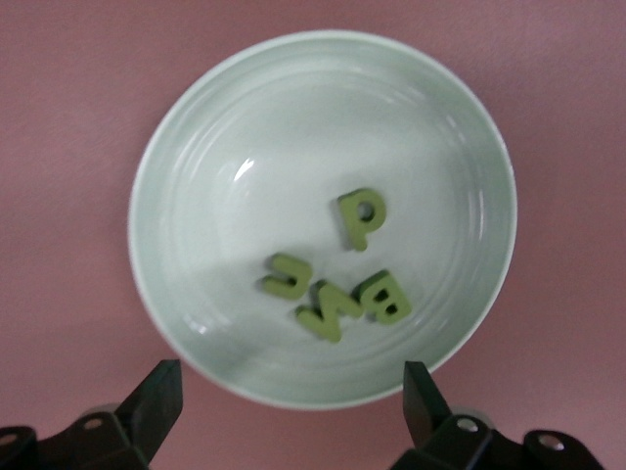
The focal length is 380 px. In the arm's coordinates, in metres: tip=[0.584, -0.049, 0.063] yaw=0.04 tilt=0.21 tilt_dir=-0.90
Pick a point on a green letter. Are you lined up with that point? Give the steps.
Green letter: at (364, 211)
Spot straight below the gripper: (285, 315)
Gap right in the image ≈ 0.047 m
Gap up in the image ≈ 0.062 m
Image right, in the arm's axes = (cos(yaw), sin(yaw)) = (cos(0.04), sin(0.04)) = (0.999, 0.040)
Image up, in the arm's axes = (-sin(yaw), cos(yaw)) = (-0.040, 0.999)
Move = gap right × image right + gap up × image up = 0.047 × (0.999, 0.040) + 0.062 × (-0.040, 0.999) = (0.044, 0.064) m
Target = tip + move = (0.584, -0.049) + (0.044, 0.064) = (0.628, 0.015) m
Distance to move = √(0.044² + 0.064²) = 0.078 m
Lined up (within 0.02 m)? 0.078 ≥ 0.02, so no
